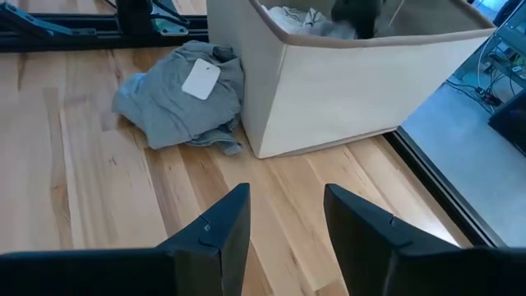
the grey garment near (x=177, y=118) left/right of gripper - Left.
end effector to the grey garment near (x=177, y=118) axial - 23.1 cm.
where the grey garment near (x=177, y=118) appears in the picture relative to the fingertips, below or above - Above.
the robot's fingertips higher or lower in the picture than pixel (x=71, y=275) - Higher.
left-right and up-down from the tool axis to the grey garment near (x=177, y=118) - Left 12.5 cm and down 2.8 cm.
